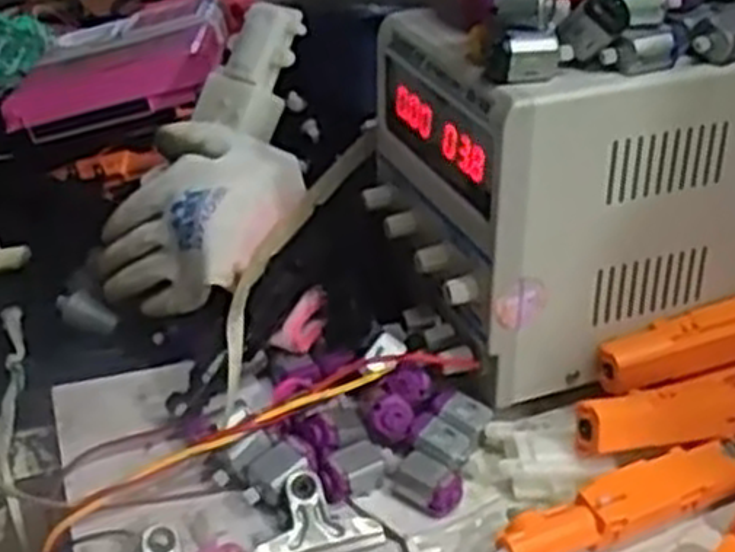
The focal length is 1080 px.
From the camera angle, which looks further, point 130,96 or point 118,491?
point 130,96

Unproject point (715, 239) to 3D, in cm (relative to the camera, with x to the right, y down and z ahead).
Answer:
(15.3, -1.6, 47.8)

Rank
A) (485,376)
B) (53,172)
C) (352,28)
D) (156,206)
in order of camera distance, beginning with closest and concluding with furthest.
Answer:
(485,376), (156,206), (352,28), (53,172)

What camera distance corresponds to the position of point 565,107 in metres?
0.415

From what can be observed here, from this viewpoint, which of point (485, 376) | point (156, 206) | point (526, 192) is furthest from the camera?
point (156, 206)

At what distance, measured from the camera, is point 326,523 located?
43.6cm

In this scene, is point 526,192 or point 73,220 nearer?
point 526,192

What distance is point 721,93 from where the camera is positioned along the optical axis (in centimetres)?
44.0

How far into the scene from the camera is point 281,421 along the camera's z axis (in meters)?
0.461

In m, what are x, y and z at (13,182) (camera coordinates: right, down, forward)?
(-0.216, -0.057, 0.656)

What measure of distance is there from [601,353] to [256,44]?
9.33 inches

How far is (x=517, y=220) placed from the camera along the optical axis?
1.428ft

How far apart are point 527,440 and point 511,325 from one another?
0.162 feet

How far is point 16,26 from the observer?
29.62 inches

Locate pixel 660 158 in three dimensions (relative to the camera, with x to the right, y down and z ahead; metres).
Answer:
(0.121, -0.049, 0.446)

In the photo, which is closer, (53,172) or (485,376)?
(485,376)

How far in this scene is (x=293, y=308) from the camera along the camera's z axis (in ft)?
1.641

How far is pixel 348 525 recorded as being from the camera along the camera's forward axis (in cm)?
43.8

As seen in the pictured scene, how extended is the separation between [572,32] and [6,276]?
14.00 inches

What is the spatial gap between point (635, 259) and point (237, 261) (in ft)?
0.571

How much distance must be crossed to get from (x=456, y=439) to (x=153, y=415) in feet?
0.454

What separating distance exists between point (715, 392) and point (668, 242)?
0.068 meters

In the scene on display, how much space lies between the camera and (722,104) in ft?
1.451
